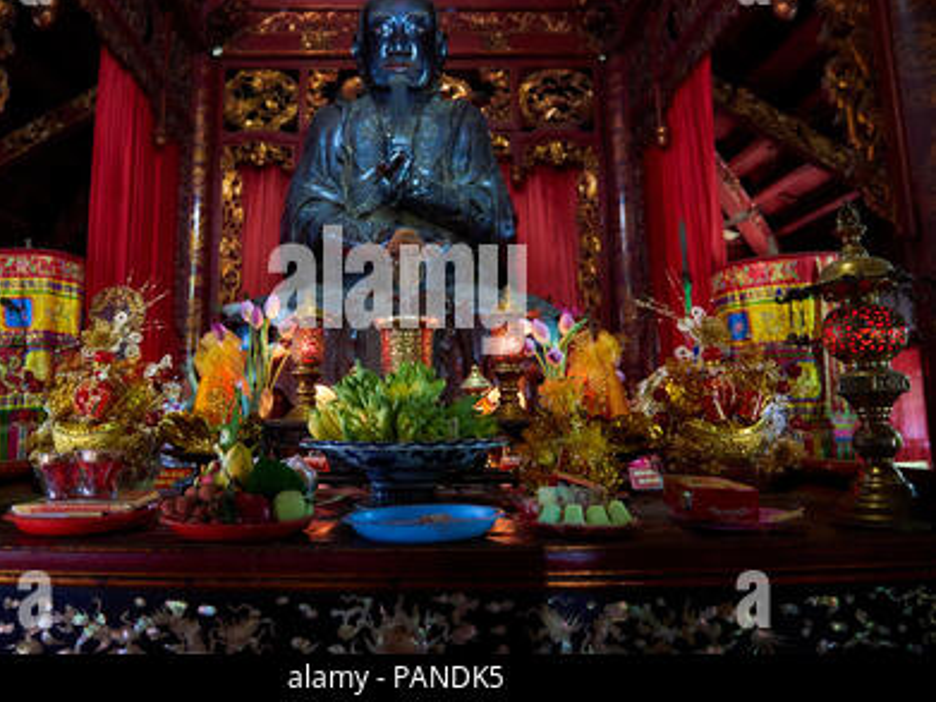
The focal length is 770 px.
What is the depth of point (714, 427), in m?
1.707
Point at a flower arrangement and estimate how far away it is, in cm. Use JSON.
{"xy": [719, 403], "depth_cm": 172.9}
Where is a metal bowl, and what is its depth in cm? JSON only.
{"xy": [408, 463], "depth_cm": 144.5}
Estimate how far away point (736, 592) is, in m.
1.156
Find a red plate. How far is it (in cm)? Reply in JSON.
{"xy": [82, 523], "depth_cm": 125.2}
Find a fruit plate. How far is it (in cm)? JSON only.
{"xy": [422, 523], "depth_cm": 123.0}
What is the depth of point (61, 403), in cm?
170.0
